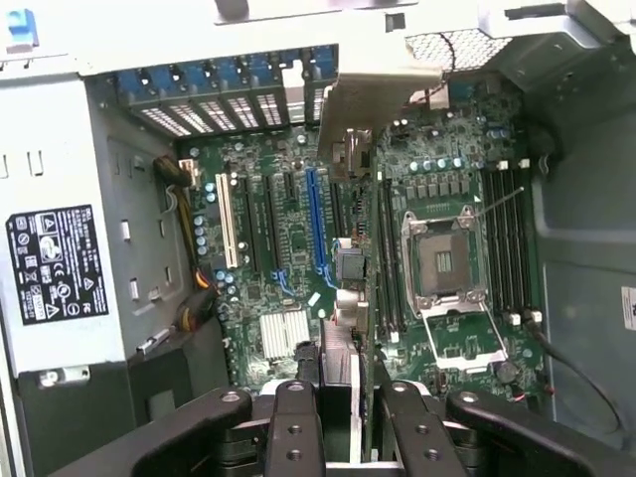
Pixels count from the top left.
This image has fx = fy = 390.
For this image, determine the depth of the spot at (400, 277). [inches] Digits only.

14.7

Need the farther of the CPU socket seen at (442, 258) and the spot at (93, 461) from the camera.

CPU socket seen at (442, 258)

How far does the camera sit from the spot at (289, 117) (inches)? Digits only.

13.3

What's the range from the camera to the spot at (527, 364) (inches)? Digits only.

15.0

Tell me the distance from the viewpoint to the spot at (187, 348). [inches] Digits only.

10.4

